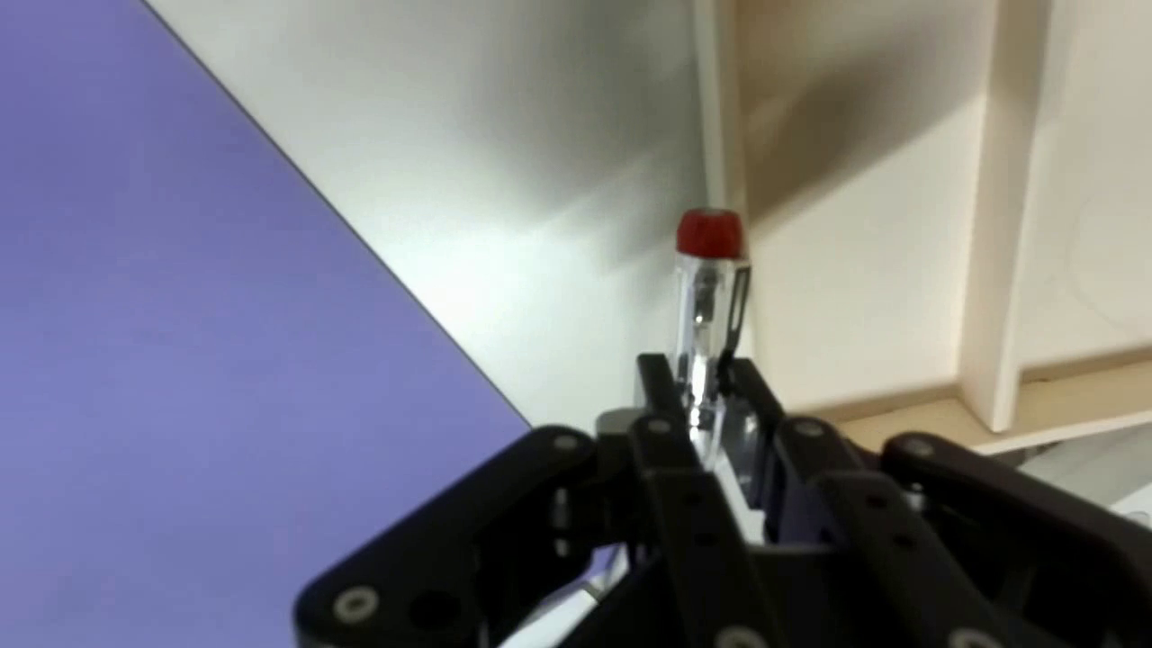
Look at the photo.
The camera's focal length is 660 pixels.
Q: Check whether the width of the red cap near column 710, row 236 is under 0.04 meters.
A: yes
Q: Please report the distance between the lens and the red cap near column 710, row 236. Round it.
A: 0.16 meters
